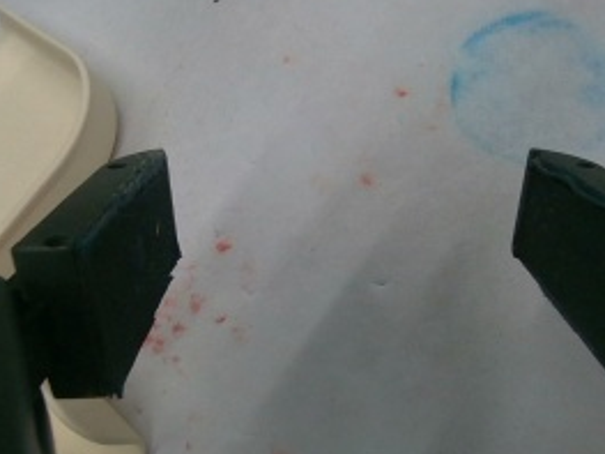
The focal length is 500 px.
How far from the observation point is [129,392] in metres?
0.14

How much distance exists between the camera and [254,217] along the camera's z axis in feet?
0.48

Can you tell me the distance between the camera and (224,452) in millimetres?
126

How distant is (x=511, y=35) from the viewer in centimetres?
14.0

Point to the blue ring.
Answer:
(537,81)

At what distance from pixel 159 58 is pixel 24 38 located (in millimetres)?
60

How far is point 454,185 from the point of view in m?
0.13

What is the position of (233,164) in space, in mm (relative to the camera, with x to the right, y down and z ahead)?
(-21, -19, 154)

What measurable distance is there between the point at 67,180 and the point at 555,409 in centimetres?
14.6

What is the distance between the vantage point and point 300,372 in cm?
12.7

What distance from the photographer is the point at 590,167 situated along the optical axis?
86 millimetres

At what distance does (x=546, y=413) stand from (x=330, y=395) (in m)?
0.05

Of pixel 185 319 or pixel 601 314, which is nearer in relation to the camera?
pixel 601 314

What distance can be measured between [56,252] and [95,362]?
19 millimetres

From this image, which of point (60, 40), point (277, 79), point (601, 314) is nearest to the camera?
point (601, 314)

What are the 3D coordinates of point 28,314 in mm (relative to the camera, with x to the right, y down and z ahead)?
(-41, 13, 75)

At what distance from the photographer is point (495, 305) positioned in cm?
11.8

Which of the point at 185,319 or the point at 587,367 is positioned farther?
the point at 185,319
